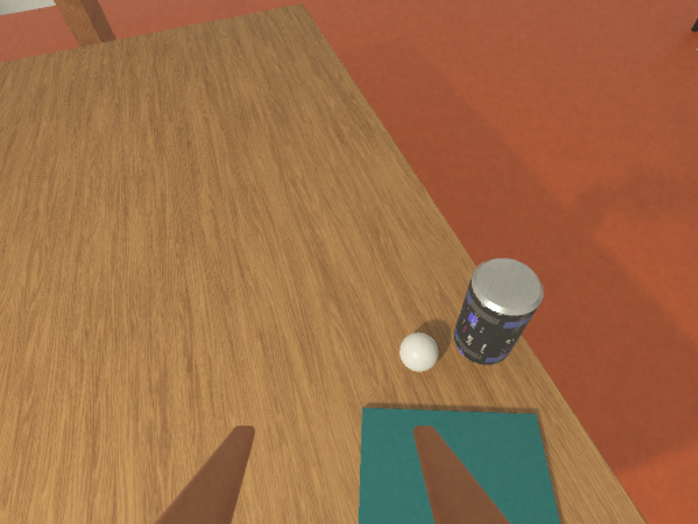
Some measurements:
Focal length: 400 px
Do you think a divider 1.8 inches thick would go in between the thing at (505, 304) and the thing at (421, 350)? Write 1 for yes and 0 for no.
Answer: 0
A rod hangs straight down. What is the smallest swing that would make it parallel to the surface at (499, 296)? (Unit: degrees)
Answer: 89
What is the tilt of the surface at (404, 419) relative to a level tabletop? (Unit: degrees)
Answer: 0
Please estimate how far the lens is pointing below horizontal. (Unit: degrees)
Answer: 53
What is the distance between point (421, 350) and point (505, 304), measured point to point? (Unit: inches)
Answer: 4.2
